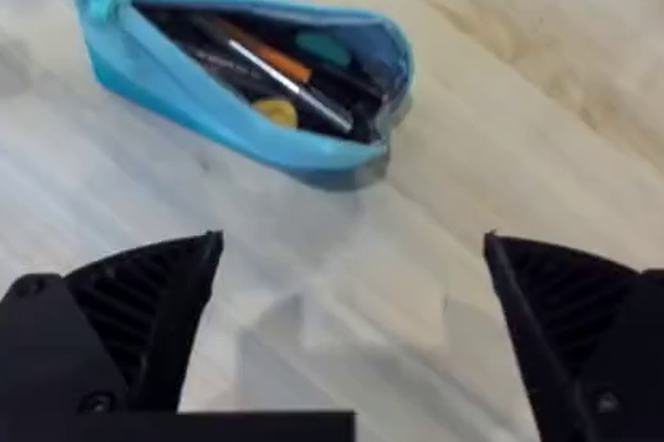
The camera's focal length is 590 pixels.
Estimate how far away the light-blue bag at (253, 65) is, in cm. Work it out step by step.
Real span ≈ 22.6 cm
Endpoints: (75, 6), (394, 112)
Span in the image = √((394 − 75)² + (112 − 6)²) = 336 px
Depth = focal length × real span ÷ span in the image = 590 × 22.6 ÷ 336 = 39.7 cm
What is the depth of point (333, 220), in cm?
43.1
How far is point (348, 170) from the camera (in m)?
0.439
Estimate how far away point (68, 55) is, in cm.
44.0
